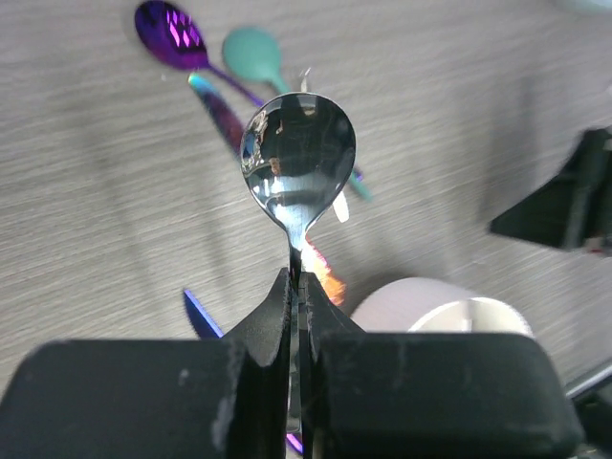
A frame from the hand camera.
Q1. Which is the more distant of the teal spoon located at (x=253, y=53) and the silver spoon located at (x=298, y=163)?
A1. The teal spoon

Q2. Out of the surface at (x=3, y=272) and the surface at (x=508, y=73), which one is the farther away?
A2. The surface at (x=508, y=73)

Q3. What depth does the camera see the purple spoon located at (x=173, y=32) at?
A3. Roughly 10.0 inches

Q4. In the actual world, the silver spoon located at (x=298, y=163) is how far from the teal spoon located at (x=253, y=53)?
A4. Roughly 8.1 inches

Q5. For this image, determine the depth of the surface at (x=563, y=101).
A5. Roughly 16.2 inches

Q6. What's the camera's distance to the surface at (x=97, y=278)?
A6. Roughly 11.0 inches

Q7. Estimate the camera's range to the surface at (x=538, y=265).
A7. Roughly 16.9 inches

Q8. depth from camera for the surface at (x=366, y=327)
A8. Roughly 12.0 inches

